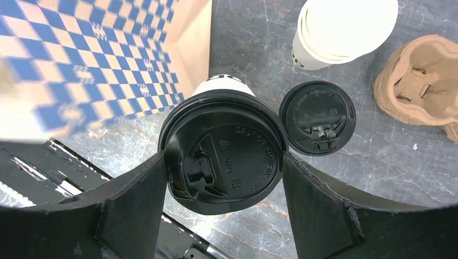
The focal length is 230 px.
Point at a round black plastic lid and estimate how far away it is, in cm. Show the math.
Pixel: (317, 113)
Edges: (306, 82), (331, 152)
Apparent size = √((331 - 306)² + (152 - 82)²) = 74 px
Physical size ≈ 8.5 cm
Distance = focal length · physical size / apparent size = 230 · 8.5 / 74 = 26.4 cm
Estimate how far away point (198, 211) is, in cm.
16.0
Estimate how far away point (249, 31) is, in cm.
38.1
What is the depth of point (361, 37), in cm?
23.6
